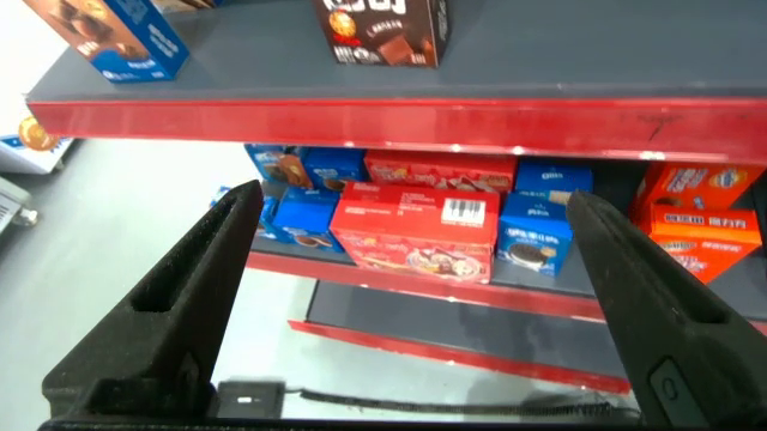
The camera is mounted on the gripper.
<question>Length of the red carton at x=416, y=231? Roughly is fine.</question>
<answer>24 cm</answer>
